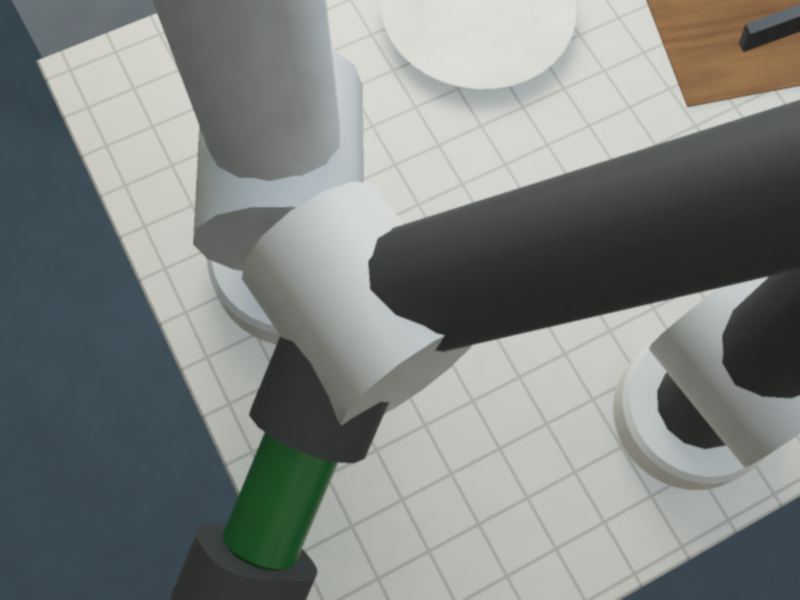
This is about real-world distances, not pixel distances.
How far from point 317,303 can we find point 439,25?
1.412ft

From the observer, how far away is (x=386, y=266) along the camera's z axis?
430mm

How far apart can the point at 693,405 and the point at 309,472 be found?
0.851 feet

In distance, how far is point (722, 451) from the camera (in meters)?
0.645

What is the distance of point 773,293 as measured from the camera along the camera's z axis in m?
0.481

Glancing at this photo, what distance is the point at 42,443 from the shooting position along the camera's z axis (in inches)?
50.18

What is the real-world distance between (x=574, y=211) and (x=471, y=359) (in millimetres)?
323

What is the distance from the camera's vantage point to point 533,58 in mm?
776

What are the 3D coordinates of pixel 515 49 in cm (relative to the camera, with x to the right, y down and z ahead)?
(9.4, -20.4, 78.8)

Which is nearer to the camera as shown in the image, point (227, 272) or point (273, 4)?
point (273, 4)

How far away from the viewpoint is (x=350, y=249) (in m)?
0.439

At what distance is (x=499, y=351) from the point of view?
70.1 centimetres

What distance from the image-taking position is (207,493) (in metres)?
1.258

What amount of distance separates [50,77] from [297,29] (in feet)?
1.432

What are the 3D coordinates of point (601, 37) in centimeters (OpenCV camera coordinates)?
(16.7, -21.7, 80.0)

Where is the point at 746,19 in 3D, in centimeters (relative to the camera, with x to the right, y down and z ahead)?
(29.0, -23.5, 80.8)

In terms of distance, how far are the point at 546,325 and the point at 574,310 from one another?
19 millimetres

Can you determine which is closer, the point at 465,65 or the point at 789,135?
the point at 789,135

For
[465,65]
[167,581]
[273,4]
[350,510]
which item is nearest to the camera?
[273,4]

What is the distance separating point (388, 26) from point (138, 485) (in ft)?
2.445

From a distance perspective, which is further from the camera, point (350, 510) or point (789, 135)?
point (350, 510)

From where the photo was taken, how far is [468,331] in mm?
424

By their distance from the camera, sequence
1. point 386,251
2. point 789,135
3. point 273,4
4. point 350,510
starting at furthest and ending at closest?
1. point 350,510
2. point 386,251
3. point 273,4
4. point 789,135
